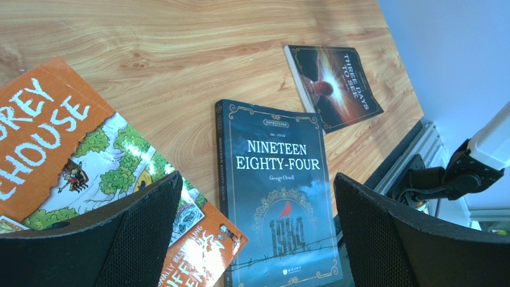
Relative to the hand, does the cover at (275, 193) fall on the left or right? From what I can see, right.
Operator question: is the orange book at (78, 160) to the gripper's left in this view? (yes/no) yes
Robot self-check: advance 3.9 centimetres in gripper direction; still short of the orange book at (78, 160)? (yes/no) no
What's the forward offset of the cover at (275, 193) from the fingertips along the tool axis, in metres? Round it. 0.07 metres in the pointing direction.
